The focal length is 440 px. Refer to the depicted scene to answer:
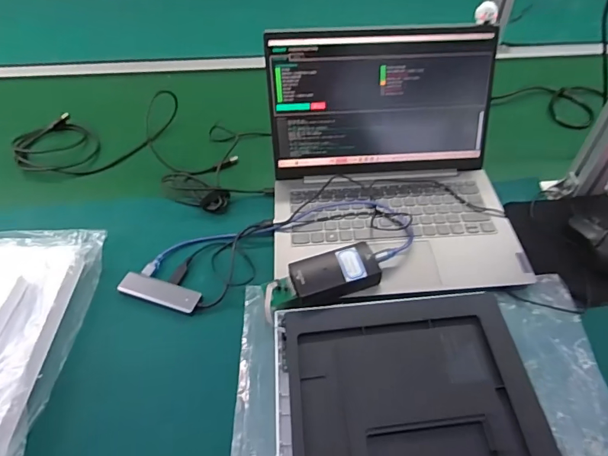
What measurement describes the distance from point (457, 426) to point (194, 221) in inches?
16.47

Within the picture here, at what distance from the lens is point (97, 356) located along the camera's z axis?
502 mm

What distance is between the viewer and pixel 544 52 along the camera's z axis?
2.879ft

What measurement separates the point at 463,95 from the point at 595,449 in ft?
1.542

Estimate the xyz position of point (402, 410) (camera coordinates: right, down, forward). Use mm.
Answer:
(98, 179, 424)

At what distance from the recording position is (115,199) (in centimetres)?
66.3

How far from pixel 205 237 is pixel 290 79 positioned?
0.249 metres

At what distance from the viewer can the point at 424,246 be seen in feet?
1.883

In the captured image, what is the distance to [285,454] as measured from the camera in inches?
16.64

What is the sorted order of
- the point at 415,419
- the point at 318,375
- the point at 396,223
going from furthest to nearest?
the point at 396,223, the point at 318,375, the point at 415,419

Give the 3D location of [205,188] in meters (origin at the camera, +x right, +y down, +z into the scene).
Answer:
(-0.145, -0.059, 0.661)

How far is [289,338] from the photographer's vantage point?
485 mm

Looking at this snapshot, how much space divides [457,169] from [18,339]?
0.605 metres

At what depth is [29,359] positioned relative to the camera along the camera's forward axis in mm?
473

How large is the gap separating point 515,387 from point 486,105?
40.4 cm

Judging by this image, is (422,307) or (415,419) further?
(422,307)

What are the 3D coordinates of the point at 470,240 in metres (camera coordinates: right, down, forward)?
(0.225, 0.017, 0.572)

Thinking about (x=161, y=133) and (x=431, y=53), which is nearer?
(x=431, y=53)

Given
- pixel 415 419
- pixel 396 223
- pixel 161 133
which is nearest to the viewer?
pixel 415 419

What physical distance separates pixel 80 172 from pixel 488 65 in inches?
25.66

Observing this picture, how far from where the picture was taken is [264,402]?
463 millimetres

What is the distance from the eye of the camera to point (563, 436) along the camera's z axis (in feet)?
1.380

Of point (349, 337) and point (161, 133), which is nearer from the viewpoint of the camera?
point (349, 337)
